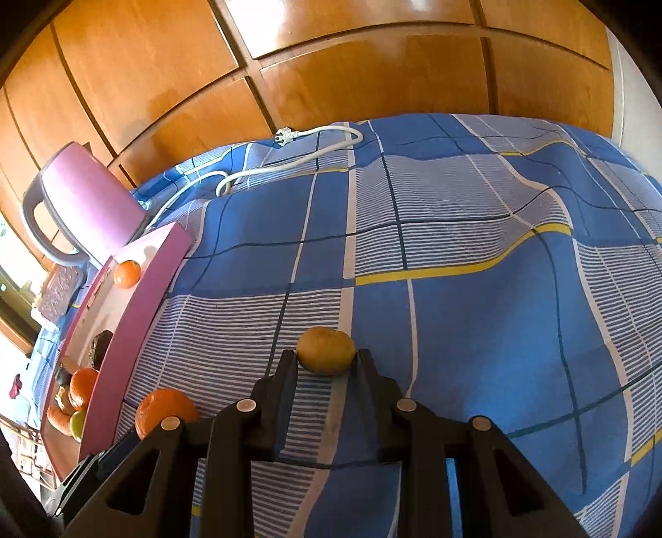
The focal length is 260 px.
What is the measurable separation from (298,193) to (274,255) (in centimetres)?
8.4

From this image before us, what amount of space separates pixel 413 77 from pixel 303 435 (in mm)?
460

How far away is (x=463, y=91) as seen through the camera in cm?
27.7

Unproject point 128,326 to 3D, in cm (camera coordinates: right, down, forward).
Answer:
(-16.6, 3.2, 16.5)

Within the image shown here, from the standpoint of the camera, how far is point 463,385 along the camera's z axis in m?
0.100

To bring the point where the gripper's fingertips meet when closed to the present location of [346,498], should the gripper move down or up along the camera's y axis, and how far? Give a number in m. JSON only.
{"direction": "down", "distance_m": 0.054}

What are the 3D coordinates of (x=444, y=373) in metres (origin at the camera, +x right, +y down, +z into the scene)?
(0.057, 0.040, 0.107)

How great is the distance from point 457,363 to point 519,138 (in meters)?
0.320

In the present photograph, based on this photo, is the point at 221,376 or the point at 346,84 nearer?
the point at 221,376

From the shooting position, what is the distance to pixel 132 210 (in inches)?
13.19

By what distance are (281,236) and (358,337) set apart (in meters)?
0.118

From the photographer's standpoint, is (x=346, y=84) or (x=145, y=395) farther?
(x=346, y=84)

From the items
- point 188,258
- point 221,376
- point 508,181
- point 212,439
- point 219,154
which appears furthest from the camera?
point 219,154

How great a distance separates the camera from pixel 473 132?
0.800ft

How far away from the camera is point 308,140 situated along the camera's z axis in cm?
31.4

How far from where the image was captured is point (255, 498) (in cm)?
8.9

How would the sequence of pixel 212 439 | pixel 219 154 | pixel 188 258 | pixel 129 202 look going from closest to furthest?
1. pixel 212 439
2. pixel 188 258
3. pixel 129 202
4. pixel 219 154

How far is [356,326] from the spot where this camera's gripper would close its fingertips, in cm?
2.5

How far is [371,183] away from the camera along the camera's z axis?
22.3 centimetres

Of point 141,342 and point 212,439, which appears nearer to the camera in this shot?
point 212,439

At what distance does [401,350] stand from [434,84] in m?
0.412

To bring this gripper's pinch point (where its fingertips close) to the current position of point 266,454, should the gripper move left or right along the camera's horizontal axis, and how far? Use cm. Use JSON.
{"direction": "left", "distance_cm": 1.9}

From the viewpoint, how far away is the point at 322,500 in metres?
0.083

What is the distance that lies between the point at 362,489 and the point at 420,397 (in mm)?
50

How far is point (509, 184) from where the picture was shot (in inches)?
6.79

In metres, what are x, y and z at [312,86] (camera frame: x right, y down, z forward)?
(-0.022, -0.321, 0.310)

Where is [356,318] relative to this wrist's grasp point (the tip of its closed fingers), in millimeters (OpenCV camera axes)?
(17, -20, 15)
